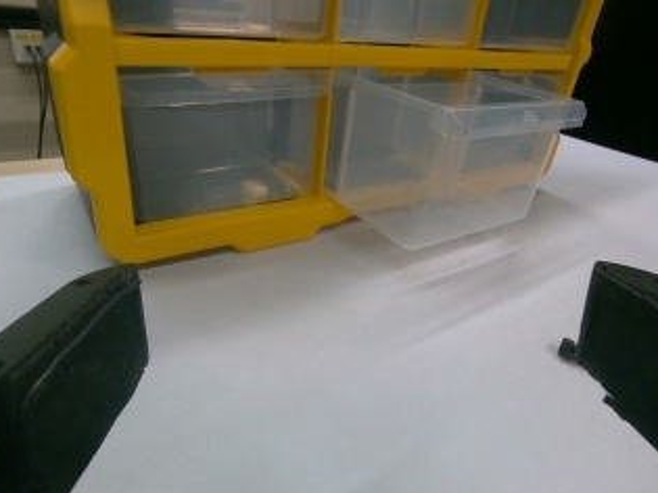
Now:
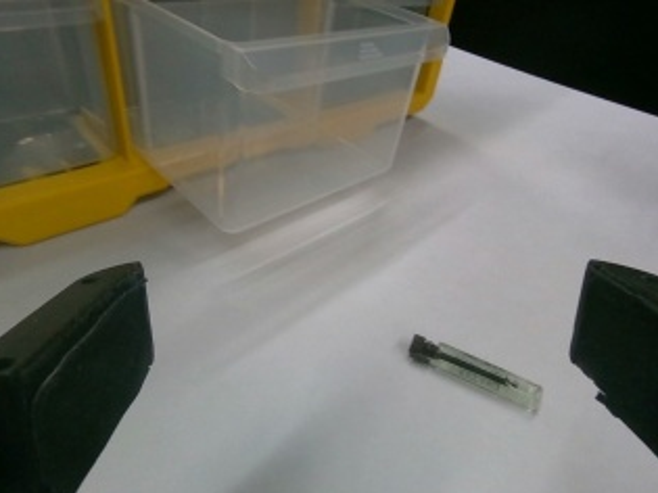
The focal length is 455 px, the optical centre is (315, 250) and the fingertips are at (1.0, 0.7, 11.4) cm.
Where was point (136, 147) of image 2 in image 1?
[327, 188]
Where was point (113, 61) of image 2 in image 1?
[321, 125]
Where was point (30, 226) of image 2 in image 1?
[252, 238]
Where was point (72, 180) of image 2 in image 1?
[281, 207]
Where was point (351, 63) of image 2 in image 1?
[517, 124]
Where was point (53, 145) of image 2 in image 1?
[261, 184]
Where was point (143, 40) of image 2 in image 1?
[354, 109]
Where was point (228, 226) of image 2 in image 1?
[409, 244]
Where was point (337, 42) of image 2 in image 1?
[509, 109]
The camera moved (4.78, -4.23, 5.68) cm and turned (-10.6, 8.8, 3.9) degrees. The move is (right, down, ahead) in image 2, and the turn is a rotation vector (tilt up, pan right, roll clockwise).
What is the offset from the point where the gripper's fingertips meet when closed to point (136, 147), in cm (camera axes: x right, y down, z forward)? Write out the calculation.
Same point in image 1: (327, 188)
Lens distortion: small
Without the rotation = (327, 188) rotated by (10.6, -8.8, -3.9) degrees = (248, 100)
Disparity in x = 248 - 136 = 112 px
Pixels from centre = 248 - 315 = -67 px
Depth = (focal length · move right - pixels from centre · move ahead) / disparity = (455 · 4.78 - (-67) · 5.68) / 112 = (2174.9 - (-380.56)) / 112 = 2555.46 / 112 = 22.8 cm
Right of the camera = (x - centre x) · depth / focal length = (136 - 315) · 22.8 / 455 = -9.0 cm
Down from the camera = (y - centre y) · depth / focal length = (147 - 250) · 22.8 / 455 = -5.2 cm
From the fingertips = (right, down, depth) - fingertips = (-9.0, -5.2, 22.8) - (1.0, 0.7, 11.4) = (-10.0, -5.9, 11.4) cm
Between the fingers? no
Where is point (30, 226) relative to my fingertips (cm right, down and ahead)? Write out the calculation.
Same point in image 1: (252, 238)
Lens distortion: small
Without the rotation = (252, 238) rotated by (10.6, -8.8, -3.9) degrees = (173, 157)
Disparity in x = 173 - 30 = 143 px
Pixels from centre = 173 - 315 = -142 px
Depth = (focal length · move right - pixels from centre · move ahead) / disparity = (455 · 4.78 - (-142) · 5.68) / 143 = (2174.9 - (-806.56)) / 143 = 2981.46 / 143 = 20.8 cm
Right of the camera ≈ -13.2 cm
Down from the camera ≈ -1.1 cm
From the fingertips = (right, down, depth) - fingertips = (-13.2, -1.1, 20.8) - (1.0, 0.7, 11.4) = (-14.2, -1.8, 9.4) cm
Between the fingers? no
